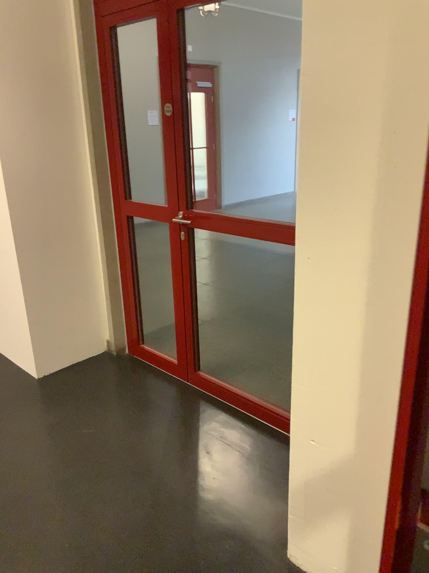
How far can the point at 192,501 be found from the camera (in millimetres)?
2027

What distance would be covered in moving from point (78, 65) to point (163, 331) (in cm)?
194

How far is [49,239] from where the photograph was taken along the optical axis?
293 cm

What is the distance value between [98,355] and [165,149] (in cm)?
154

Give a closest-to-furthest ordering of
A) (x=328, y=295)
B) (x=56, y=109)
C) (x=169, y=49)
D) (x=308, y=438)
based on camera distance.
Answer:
(x=328, y=295) < (x=308, y=438) < (x=169, y=49) < (x=56, y=109)

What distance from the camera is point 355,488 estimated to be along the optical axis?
4.74 feet

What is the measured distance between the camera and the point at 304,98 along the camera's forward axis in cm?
126

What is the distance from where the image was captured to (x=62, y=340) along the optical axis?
3158mm

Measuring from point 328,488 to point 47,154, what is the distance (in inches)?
92.0

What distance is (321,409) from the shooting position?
1.46 metres

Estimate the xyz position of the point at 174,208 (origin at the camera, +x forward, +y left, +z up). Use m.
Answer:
(2.62, 0.22, 0.40)

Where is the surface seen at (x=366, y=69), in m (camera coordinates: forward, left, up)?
(1.11, -0.36, 0.49)

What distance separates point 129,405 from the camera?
9.00 ft

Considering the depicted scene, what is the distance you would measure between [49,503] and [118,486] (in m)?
0.30

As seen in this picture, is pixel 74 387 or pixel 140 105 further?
pixel 140 105

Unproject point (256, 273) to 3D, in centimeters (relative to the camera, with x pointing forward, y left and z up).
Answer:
(495, -45, 7)

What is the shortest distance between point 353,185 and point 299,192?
19cm

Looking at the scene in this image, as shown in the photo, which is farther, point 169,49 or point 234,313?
point 234,313

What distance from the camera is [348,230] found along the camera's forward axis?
125 cm

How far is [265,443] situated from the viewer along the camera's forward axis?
2.37 meters

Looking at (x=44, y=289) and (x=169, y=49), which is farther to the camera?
(x=44, y=289)

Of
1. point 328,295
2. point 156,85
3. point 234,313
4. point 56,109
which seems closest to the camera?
point 328,295

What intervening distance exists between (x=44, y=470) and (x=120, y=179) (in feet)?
5.48
